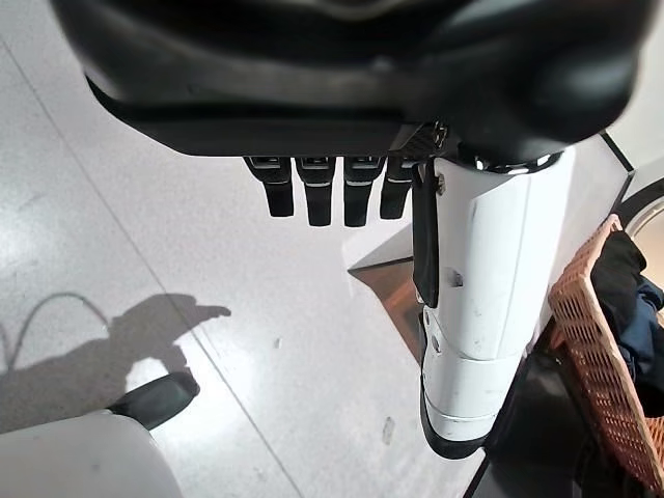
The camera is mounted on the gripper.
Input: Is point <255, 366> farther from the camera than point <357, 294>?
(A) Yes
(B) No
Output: B
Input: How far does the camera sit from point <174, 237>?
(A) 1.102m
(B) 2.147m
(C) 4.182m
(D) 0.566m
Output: D
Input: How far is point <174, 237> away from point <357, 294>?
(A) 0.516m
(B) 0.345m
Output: B
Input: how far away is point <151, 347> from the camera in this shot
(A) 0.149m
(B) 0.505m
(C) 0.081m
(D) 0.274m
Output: B
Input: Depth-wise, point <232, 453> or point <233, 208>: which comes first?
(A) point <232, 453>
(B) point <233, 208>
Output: A
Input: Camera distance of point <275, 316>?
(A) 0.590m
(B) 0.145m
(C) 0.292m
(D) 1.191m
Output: A
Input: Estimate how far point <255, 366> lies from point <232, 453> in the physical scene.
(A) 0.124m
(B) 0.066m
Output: A
